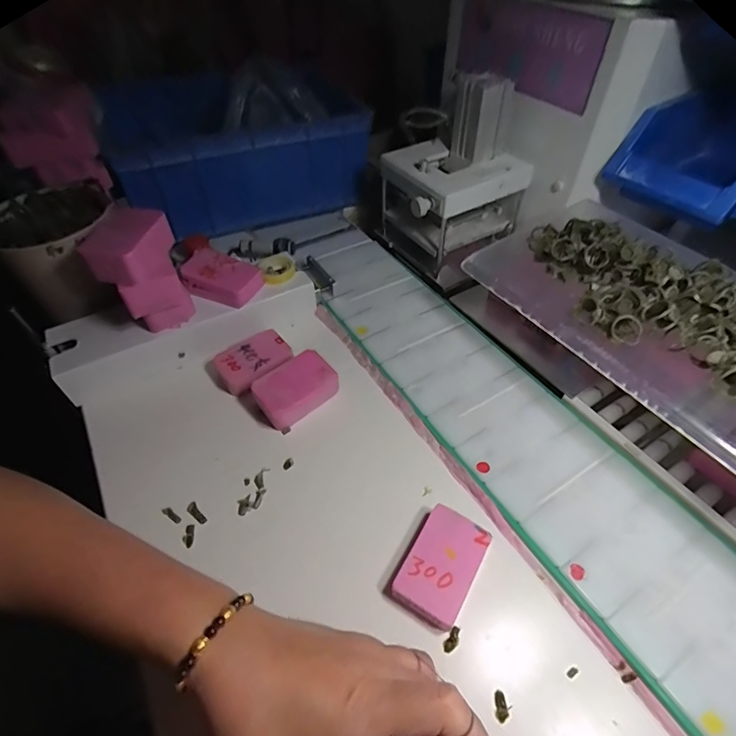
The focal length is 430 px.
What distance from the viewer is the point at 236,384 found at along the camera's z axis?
1.363ft

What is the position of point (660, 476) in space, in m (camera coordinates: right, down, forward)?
(0.239, 0.089, 0.355)

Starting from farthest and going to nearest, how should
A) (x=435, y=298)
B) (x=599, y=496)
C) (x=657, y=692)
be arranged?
(x=435, y=298) > (x=599, y=496) > (x=657, y=692)

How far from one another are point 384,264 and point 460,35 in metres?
0.292

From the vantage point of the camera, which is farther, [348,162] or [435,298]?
[348,162]

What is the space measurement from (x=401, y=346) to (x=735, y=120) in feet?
1.484

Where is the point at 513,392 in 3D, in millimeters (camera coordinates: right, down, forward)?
(137, 23, 409)

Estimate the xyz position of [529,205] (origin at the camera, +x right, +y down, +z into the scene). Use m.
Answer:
(0.195, -0.197, 0.526)

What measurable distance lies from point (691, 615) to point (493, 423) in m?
0.182

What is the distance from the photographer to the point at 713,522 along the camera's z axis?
32.9cm

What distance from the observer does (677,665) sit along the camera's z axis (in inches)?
10.45

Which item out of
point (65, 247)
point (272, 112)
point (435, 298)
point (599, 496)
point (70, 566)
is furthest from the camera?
point (272, 112)

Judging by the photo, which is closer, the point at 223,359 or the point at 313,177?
the point at 223,359

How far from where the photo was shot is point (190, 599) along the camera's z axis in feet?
0.754

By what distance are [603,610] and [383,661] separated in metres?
0.157

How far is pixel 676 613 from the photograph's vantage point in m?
0.285

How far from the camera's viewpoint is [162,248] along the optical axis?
1.208ft

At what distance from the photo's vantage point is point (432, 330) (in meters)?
0.464

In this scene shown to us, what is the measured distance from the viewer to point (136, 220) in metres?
0.370

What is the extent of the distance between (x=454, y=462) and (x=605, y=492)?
11.7 centimetres

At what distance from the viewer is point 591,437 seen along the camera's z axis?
0.377 metres

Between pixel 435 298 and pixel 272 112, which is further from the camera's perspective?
pixel 272 112

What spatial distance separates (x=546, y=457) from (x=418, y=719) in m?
0.222
